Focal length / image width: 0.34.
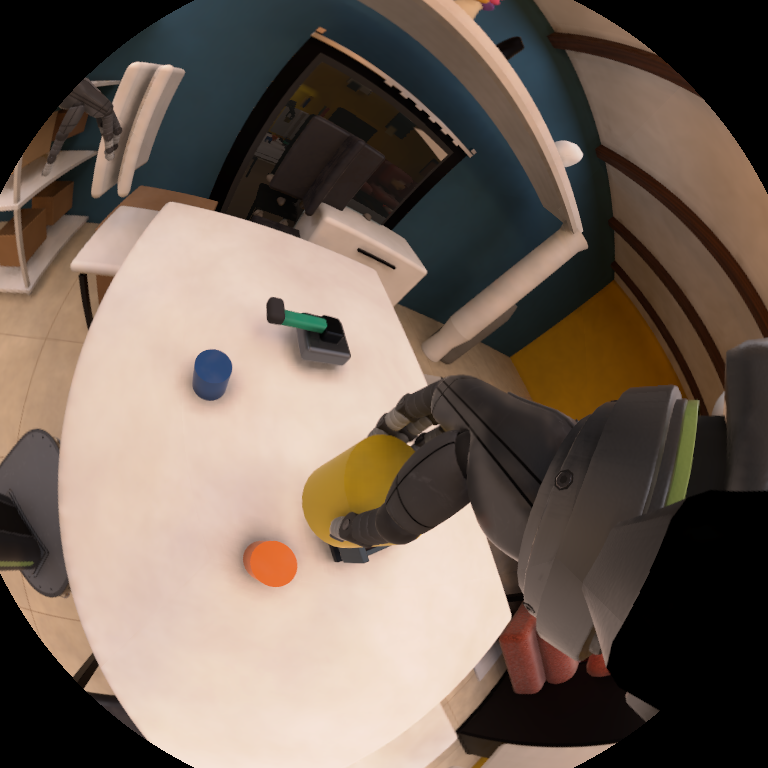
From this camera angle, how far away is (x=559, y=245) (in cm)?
159.8

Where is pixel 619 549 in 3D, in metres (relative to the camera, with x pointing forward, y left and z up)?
(0.014, -0.023, -0.016)

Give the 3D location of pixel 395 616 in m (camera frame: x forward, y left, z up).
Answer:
(0.361, -0.023, -0.456)

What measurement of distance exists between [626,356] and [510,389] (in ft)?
9.13

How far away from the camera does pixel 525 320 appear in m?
4.16

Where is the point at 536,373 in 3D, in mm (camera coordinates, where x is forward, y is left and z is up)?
(5044, -3386, 233)

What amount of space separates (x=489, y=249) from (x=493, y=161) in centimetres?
107.8

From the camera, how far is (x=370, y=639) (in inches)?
12.00

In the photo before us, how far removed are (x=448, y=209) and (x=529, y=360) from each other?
4.39 metres

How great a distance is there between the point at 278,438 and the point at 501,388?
156.69 inches

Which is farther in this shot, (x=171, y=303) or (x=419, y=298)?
(x=419, y=298)

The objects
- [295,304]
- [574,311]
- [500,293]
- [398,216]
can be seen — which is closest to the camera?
[295,304]

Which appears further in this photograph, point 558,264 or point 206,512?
point 558,264

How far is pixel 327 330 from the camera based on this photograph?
1.757 ft

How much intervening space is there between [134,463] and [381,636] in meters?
0.52

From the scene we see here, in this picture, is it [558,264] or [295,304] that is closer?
[295,304]

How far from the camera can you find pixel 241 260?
1.972ft

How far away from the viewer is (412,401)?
5.50 inches

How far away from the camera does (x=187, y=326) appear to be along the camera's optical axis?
0.41 meters

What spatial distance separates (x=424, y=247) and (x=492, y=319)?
951 mm

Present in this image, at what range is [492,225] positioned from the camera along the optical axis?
213.9 cm

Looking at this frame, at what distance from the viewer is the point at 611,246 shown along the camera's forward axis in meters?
2.69

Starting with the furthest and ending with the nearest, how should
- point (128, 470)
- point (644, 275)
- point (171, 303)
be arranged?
point (644, 275)
point (171, 303)
point (128, 470)
